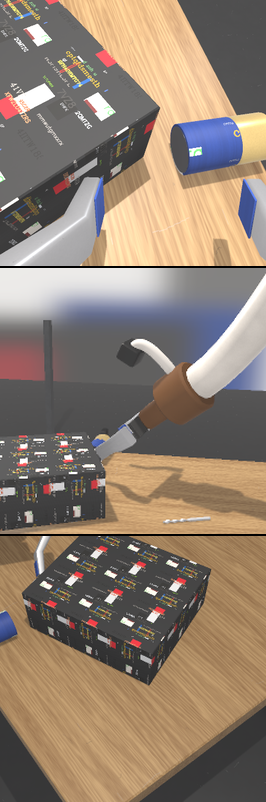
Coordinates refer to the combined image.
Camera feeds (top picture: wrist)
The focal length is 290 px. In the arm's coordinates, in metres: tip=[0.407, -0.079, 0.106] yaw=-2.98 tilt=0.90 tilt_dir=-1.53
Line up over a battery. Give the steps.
Battery: at (222, 142)
Going straight down, the gripper lands at: (153, 219)
Offset right in the picture ≈ 0.036 m
Offset up in the picture ≈ 0.040 m
Picture right, in the arm's axes = (cos(yaw), sin(yaw)) = (cos(-2.98), sin(-2.98)) = (-0.987, -0.161)
Picture up, in the arm's axes = (-sin(yaw), cos(yaw)) = (0.161, -0.987)
Move = offset right × picture right + offset up × picture up = 0.036 × (-0.987, -0.161) + 0.040 × (0.161, -0.987) = (-0.029, -0.045) m
Goal = tip + move = (0.407, -0.079) + (-0.029, -0.045) = (0.378, -0.124) m
Length of the move = √((-0.029)² + (-0.045)²) = 0.054 m
Already lined up (within 0.02 m)? 0.054 ≥ 0.02, so no
